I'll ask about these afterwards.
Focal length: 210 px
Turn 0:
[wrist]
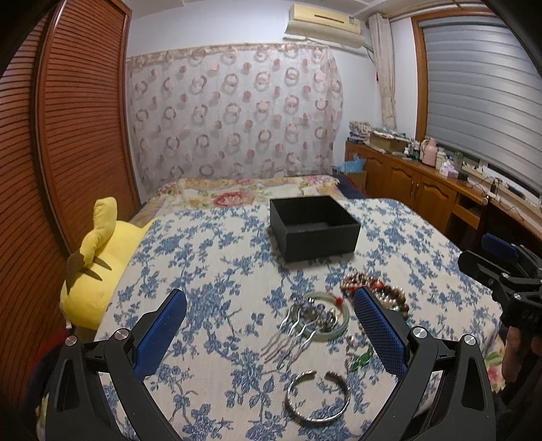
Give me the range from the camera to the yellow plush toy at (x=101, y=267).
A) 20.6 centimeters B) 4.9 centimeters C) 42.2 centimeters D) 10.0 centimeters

C)

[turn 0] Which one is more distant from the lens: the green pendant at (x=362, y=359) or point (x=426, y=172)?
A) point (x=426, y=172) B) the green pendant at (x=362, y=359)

A)

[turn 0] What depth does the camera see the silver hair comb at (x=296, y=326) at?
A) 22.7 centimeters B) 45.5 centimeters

A)

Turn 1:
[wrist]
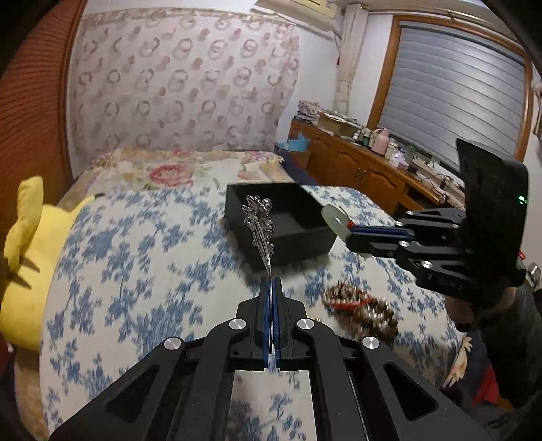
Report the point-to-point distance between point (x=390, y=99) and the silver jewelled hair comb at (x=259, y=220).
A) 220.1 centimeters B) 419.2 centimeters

A)

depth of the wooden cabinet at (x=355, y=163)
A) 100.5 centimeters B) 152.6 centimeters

B)

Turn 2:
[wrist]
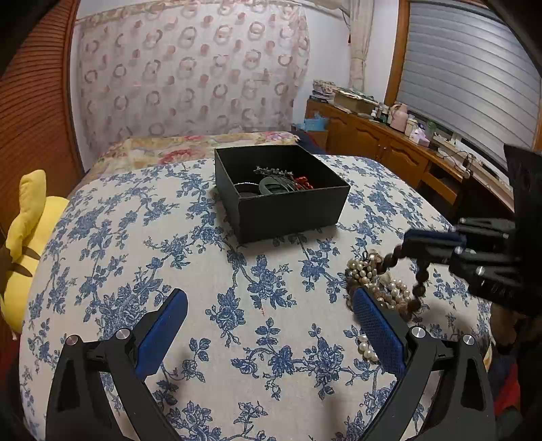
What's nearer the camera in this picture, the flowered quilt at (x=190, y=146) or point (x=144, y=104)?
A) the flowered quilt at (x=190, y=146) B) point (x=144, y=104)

A)

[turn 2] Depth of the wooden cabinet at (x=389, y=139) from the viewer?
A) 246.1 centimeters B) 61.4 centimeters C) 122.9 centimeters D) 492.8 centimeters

C)

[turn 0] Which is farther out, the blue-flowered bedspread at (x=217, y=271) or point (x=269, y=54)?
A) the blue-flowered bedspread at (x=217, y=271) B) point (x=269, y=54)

B)

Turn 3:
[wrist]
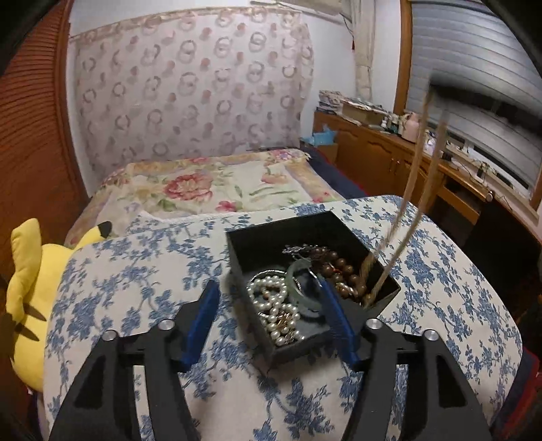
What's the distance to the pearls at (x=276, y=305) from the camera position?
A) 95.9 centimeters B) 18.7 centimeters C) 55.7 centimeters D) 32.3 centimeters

B)

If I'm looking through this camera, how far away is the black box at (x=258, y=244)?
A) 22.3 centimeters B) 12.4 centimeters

A)

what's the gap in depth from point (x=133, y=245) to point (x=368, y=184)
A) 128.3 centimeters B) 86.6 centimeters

A)

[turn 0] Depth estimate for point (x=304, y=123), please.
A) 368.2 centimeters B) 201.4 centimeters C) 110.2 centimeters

B)

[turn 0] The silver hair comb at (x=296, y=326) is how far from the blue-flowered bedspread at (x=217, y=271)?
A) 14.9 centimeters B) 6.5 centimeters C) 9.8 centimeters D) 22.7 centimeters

A)

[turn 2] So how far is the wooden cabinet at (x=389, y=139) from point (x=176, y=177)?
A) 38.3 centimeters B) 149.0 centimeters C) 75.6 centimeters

B)

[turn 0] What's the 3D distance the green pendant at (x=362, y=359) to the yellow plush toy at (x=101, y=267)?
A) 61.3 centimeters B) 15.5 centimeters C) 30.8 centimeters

A)

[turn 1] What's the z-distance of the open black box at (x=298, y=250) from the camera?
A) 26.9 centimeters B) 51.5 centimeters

A)

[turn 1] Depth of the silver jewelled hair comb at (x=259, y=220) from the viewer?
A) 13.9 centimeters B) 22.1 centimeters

A)

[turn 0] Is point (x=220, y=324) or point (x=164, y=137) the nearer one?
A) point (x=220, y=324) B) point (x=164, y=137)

A)

